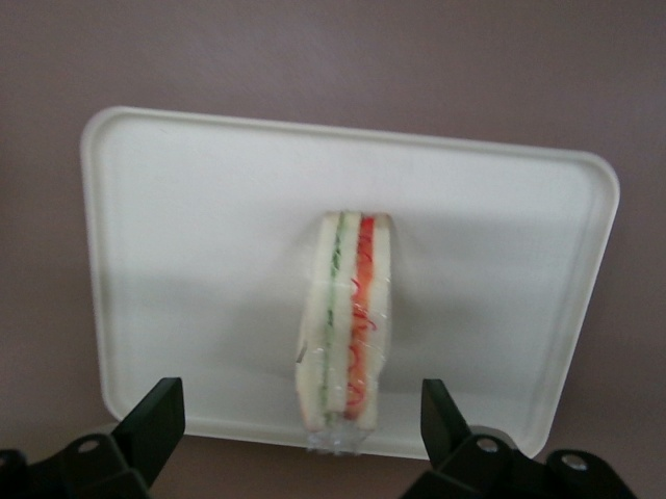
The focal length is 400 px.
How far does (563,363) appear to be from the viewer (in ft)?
1.075

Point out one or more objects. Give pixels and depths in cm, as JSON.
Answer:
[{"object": "tray", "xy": [187, 208], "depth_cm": 30.1}, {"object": "sandwich", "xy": [343, 323], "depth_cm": 25.3}]

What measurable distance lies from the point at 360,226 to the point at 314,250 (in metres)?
0.041

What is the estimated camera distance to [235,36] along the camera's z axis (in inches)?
10.59

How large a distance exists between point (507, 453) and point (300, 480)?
0.322 metres

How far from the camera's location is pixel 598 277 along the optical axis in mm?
307

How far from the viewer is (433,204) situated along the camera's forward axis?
29.5cm

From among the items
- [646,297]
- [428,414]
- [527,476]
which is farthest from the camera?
[646,297]

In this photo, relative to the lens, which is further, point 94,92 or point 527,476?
point 94,92

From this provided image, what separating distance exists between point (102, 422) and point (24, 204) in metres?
0.199

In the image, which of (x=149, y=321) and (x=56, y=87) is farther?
(x=149, y=321)

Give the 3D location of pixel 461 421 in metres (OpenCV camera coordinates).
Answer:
(0.036, 0.048, 0.116)

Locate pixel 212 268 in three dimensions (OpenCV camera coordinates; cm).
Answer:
(-9.6, 1.1, 31.4)

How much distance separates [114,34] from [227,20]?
7.8cm

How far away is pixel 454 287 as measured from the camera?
31.3cm

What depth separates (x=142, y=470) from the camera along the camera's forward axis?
117 millimetres

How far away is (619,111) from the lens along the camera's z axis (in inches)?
10.79

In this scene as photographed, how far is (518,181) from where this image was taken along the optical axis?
0.948ft
